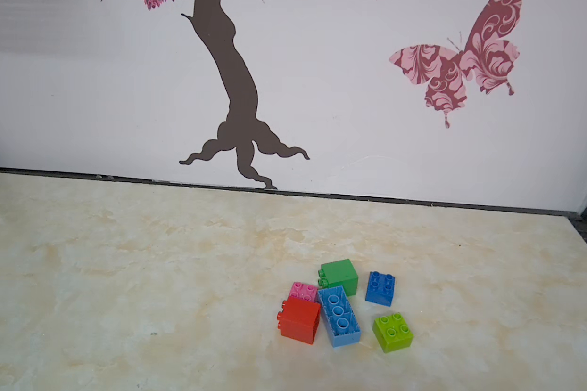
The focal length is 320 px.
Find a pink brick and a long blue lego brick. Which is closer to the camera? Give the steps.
Pink brick: at (306, 291), depth ≈ 39.1 cm
Long blue lego brick: at (344, 330), depth ≈ 35.5 cm
Comparison: 35.5 < 39.1
Closer to the camera: long blue lego brick
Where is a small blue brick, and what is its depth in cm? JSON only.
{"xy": [382, 283], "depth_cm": 40.1}
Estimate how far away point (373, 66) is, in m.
0.486
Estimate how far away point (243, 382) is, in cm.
33.4
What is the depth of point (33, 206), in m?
0.573
